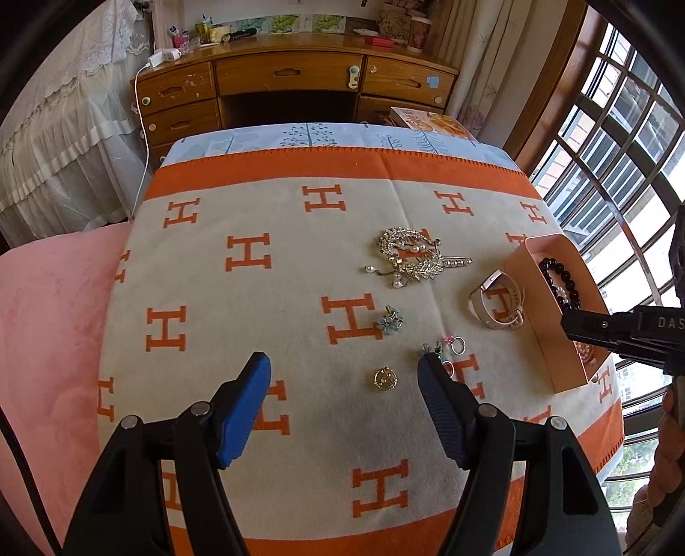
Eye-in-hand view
- Range to the spot at (388, 459)?
- approx. 6.9 inches
- Identify whichever of the spot at (256, 120) and the spot at (313, 128) lies farther from the camera.
- the spot at (256, 120)
- is the spot at (447, 359) further away than 10 inches from cam
Reply YES or NO.
- NO
- whats closer to the camera the spot at (166, 339) or the spot at (269, 479)
- the spot at (269, 479)
